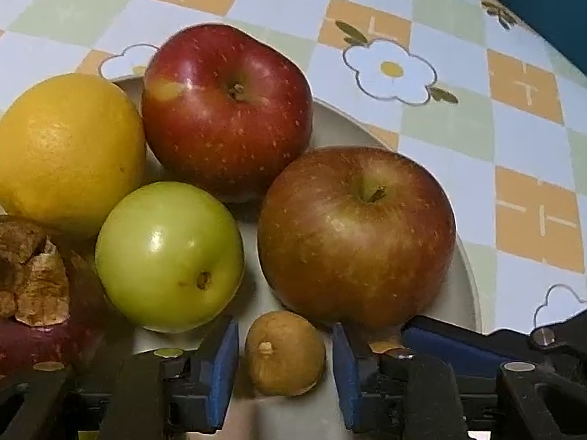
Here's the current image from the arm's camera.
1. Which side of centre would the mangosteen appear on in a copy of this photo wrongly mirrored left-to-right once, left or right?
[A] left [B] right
[B]
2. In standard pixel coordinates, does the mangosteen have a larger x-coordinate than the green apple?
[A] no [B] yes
[A]
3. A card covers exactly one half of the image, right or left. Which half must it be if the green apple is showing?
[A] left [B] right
[B]
